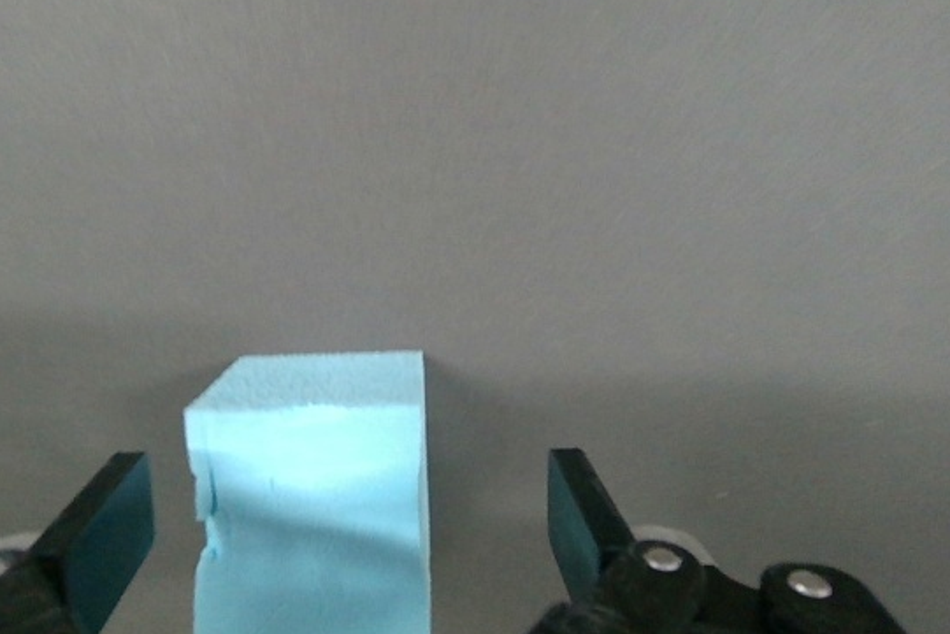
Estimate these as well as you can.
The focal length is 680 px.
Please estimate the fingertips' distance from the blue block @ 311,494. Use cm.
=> Around 1.0 cm
